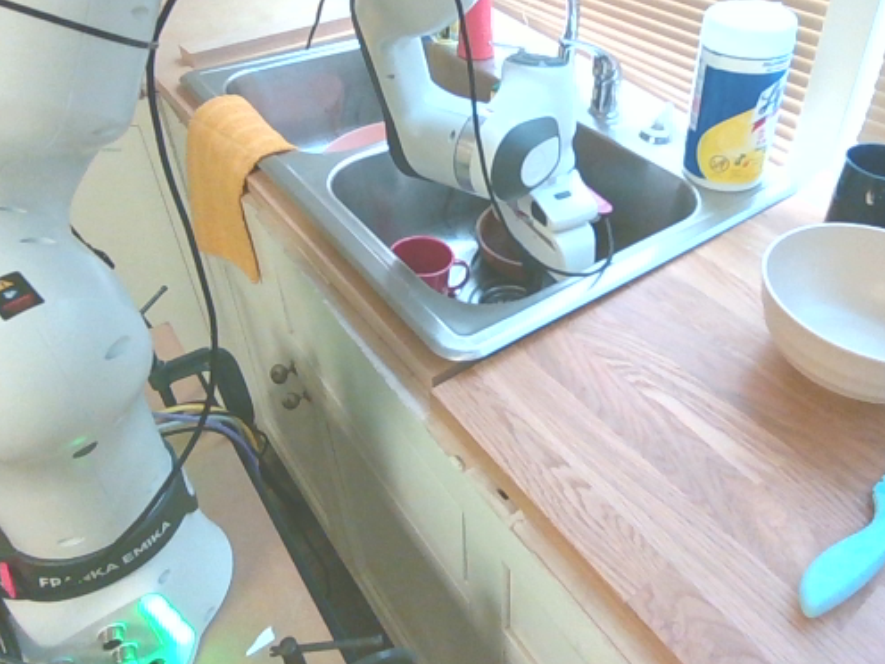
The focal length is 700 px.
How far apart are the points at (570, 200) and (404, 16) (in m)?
0.31
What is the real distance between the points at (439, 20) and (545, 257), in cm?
36.9
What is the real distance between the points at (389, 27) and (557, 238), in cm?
31.0
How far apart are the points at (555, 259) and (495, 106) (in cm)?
20.6
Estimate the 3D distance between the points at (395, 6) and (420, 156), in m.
0.21
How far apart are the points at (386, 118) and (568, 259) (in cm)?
25.2
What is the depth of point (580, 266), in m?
0.81
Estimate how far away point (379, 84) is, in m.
0.69
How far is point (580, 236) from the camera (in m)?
0.79
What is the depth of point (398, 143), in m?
0.74
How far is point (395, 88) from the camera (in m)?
0.69
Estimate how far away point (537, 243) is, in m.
0.86
